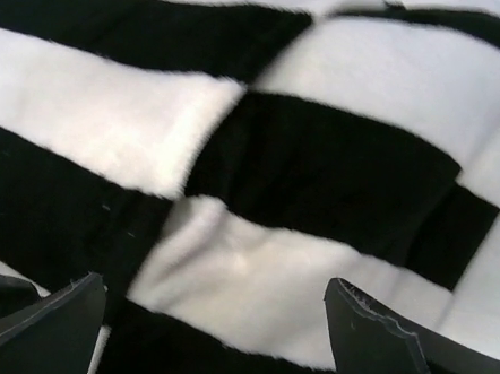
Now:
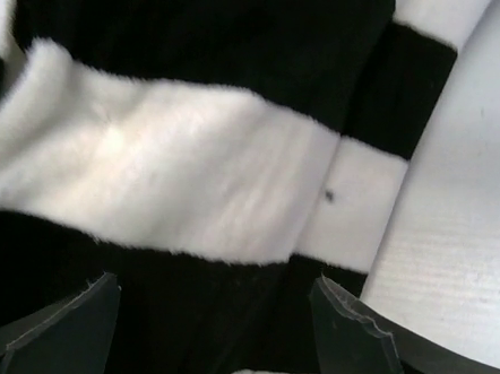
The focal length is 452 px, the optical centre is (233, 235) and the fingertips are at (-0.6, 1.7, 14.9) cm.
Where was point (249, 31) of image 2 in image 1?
[353, 200]
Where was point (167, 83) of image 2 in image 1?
[287, 231]
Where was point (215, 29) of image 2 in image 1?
[329, 198]
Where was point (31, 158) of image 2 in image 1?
[181, 277]
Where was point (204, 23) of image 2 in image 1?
[322, 192]
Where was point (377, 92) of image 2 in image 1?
[434, 235]
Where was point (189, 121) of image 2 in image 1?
[301, 263]
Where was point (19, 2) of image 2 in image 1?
[196, 163]
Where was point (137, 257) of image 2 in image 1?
[250, 360]
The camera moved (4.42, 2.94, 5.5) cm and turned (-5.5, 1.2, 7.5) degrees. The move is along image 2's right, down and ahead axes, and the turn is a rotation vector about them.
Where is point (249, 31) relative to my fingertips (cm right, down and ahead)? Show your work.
Match in image 1: (353, 200)
Lens distortion: small
Corrected for the turn = (353, 200) rotated by (5.5, -1.2, -7.5) degrees = (336, 141)
Shift in y = 141 − 31 = 110 px
Pixels from centre = 141 − 235 = -94 px
Depth = (focal length × move down − pixels from centre × move ahead) / shift = (452 × 2.94 − (-94) × 5.5) / 110 = (1328.88 − (-517)) / 110 = 1845.88 / 110 = 16.8 cm
Right of the camera = (x − centre x) × depth / focal length = (249 − 233) × 16.8 / 452 = 0.6 cm
Down from the camera = (y − centre y) × depth / focal length = (31 − 235) × 16.8 / 452 = -7.6 cm
Offset = (right, down, depth) − fingertips = (0.6, -7.6, 16.8) − (-0.6, 1.7, 14.9) = (1.2, -9.3, 1.9) cm
Between the fingers? no
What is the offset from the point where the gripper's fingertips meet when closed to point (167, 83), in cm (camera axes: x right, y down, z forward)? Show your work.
Match in image 1: (287, 231)
Lens distortion: small
Corrected for the turn = (287, 231) rotated by (5.5, -1.2, -7.5) degrees = (274, 181)
Shift in x = 274 − 167 = 107 px
Pixels from centre = 274 − 233 = 41 px
Depth = (focal length × move right − pixels from centre × move ahead) / shift = (452 × 4.42 − 41 × 5.5) / 107 = (1997.84 − 225.5) / 107 = 1772.34 / 107 = 16.6 cm
Right of the camera = (x − centre x) × depth / focal length = (167 − 233) × 16.6 / 452 = -2.4 cm
Down from the camera = (y − centre y) × depth / focal length = (83 − 235) × 16.6 / 452 = -5.6 cm
Offset = (right, down, depth) − fingertips = (-2.4, -5.6, 16.6) − (-0.6, 1.7, 14.9) = (-1.8, -7.3, 1.7) cm
Between the fingers? no
